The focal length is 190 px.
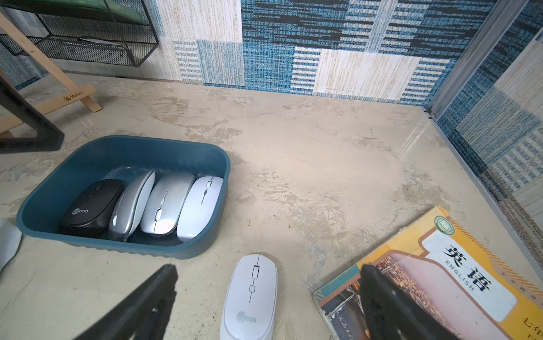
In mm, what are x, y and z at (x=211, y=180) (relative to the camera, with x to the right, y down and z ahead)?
(-96, 19, 324)

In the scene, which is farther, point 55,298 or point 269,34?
point 269,34

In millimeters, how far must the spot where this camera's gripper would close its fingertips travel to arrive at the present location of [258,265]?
165

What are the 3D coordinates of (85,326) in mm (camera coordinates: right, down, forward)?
(-209, 169, 218)

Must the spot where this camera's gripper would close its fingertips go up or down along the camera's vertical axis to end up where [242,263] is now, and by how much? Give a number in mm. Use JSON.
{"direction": "down", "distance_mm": 65}

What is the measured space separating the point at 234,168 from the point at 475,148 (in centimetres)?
56.2

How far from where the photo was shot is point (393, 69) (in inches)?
20.43

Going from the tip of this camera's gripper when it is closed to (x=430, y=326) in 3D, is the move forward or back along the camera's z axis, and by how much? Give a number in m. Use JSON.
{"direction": "back", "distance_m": 0.035}

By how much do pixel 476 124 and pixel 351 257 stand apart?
0.469 m

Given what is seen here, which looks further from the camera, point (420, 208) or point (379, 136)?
point (379, 136)

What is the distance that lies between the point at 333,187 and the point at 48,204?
0.430 metres

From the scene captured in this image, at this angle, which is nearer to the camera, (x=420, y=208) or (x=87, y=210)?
(x=87, y=210)

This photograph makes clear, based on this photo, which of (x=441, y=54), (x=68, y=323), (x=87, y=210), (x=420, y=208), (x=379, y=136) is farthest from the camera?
(x=441, y=54)

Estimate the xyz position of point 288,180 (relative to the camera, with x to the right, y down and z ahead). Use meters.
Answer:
(0.037, 0.022, 0.357)

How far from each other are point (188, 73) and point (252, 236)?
0.526m

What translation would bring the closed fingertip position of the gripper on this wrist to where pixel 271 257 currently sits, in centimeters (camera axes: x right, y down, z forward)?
(0.4, 6.8, 17.6)

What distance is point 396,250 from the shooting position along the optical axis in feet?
0.893

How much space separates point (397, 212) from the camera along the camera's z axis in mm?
324

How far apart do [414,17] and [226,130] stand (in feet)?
1.643

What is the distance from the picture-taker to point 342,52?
0.508 m

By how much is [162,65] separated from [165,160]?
1.304 feet

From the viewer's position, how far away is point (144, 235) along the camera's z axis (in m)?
0.283

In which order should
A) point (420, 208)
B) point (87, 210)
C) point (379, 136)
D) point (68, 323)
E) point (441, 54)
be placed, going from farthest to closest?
1. point (441, 54)
2. point (379, 136)
3. point (420, 208)
4. point (87, 210)
5. point (68, 323)

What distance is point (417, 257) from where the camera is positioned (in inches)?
10.47

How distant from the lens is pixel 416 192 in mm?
351

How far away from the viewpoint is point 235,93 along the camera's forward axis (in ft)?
1.812

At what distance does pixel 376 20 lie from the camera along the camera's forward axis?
0.456 metres
